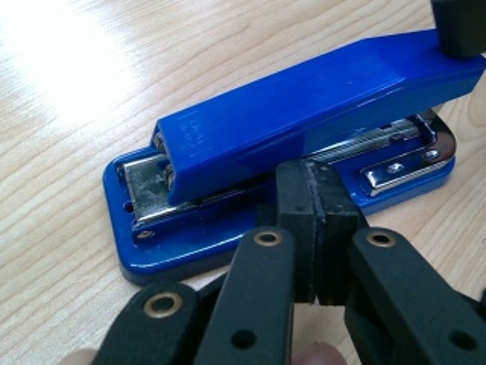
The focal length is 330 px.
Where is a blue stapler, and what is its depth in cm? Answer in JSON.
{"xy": [337, 111], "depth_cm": 9.3}
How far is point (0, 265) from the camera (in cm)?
10.4
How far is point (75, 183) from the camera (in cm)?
12.3
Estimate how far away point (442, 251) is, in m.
0.12
